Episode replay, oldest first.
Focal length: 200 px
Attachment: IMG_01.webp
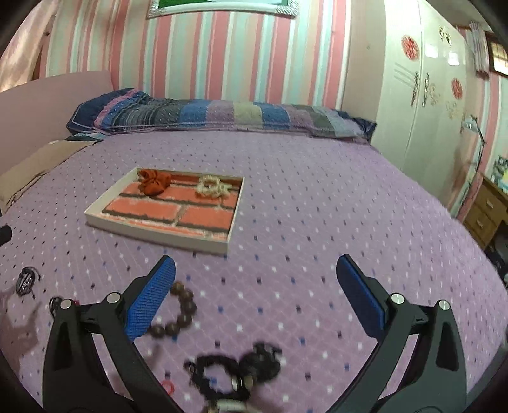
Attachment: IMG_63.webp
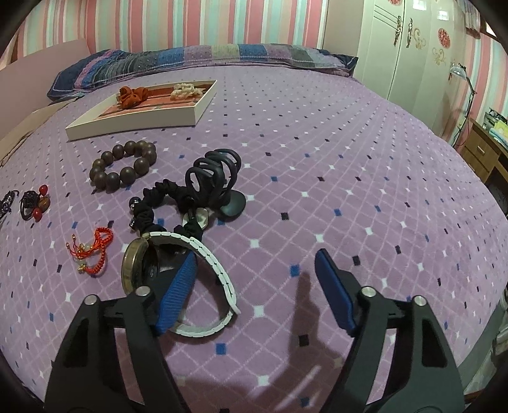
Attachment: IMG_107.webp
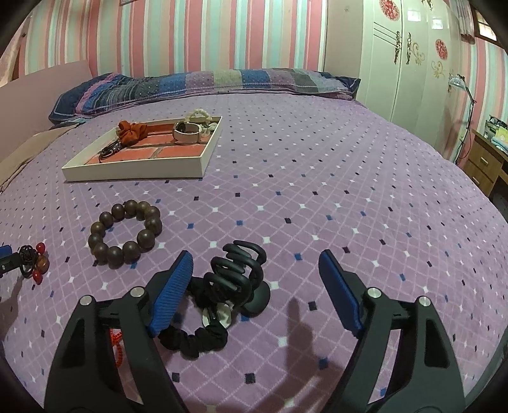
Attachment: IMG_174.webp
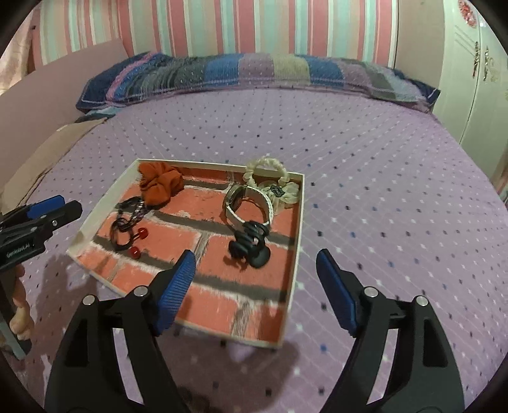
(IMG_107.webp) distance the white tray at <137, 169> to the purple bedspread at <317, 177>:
28.7cm
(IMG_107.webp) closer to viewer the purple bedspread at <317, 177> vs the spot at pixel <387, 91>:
the purple bedspread at <317, 177>
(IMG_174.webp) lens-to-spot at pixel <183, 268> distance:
9.2cm
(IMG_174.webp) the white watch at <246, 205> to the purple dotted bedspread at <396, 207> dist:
26.5cm
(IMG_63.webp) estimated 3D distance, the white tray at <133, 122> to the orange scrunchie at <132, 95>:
19.1cm
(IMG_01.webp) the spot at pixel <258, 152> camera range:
77.0cm
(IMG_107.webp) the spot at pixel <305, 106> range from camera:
74.9cm
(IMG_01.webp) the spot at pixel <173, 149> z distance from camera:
73.3cm
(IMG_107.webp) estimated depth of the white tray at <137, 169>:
27.0cm
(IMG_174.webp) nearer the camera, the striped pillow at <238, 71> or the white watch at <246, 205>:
the white watch
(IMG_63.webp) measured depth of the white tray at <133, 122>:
28.1cm
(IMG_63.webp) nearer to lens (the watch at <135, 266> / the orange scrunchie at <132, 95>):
the watch
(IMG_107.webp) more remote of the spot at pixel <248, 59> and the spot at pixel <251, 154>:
the spot at pixel <248, 59>
